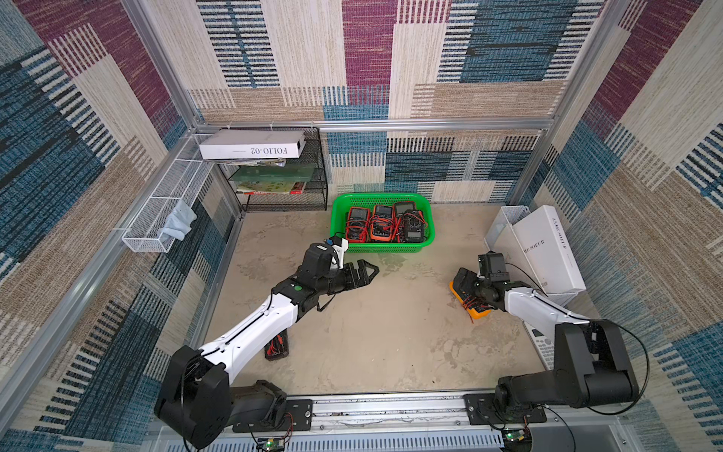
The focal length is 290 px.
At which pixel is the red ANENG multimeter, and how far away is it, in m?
(401, 208), 1.085 m
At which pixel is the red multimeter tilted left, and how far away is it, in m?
(358, 219), 1.083 m
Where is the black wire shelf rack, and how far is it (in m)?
(317, 193), 1.034 m
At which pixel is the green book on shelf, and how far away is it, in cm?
(260, 178), 95.5 cm
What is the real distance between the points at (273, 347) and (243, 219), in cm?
62.4
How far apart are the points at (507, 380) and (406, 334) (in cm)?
30.0
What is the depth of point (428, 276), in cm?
101.5
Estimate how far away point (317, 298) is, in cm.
63.5
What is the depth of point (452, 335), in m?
0.891
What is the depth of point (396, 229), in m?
1.049
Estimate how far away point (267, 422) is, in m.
0.639
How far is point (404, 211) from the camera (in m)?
1.027
